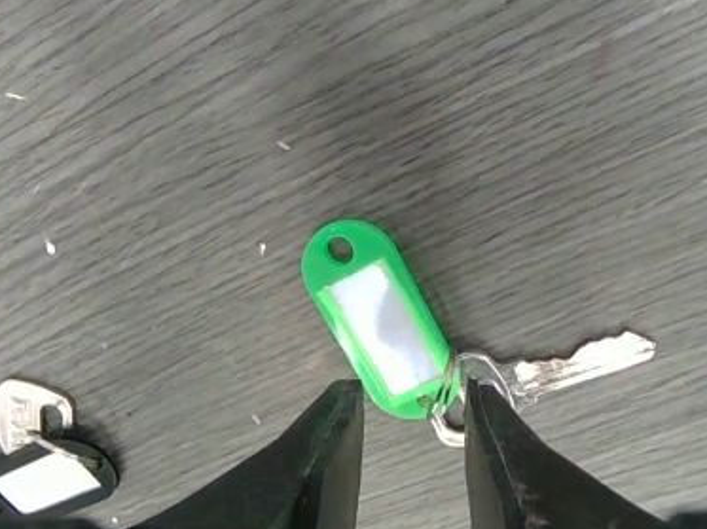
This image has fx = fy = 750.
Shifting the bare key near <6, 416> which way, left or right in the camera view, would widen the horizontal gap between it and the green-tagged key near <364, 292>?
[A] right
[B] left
B
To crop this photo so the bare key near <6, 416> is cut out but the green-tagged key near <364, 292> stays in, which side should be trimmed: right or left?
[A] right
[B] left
B
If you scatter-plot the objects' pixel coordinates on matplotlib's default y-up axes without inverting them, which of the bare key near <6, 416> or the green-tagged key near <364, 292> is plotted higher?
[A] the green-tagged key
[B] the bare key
B
